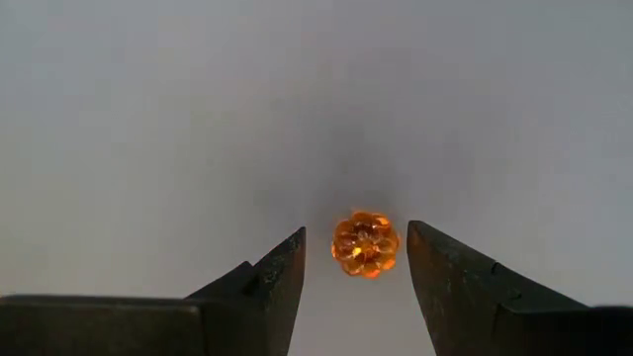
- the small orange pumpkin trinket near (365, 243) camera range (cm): 11
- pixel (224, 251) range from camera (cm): 12
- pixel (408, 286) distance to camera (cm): 12
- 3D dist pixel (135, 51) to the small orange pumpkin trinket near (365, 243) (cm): 10
